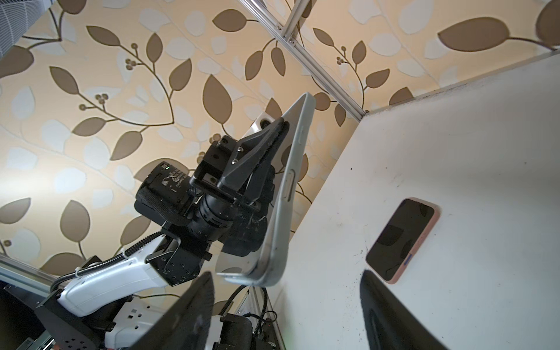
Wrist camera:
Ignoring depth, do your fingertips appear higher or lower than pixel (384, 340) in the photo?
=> Higher
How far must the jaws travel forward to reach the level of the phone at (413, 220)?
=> 0.221m
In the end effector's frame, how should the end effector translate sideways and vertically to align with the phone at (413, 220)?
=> Right 0.235m, down 0.153m
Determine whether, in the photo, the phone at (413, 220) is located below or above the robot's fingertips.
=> Above
